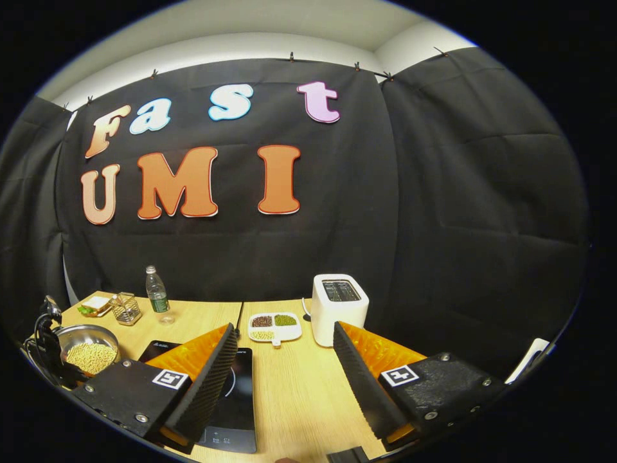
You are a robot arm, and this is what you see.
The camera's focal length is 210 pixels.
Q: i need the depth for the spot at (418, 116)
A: 68.6 centimetres.
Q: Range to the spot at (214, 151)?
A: 65.3 centimetres.
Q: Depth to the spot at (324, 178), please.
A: 77.2 centimetres.
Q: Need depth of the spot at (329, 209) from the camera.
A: 79.1 centimetres.
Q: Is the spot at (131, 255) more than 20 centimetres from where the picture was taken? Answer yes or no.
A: Yes.
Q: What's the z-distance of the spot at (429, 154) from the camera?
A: 69.4 centimetres.
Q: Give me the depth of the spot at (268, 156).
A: 70.8 centimetres.
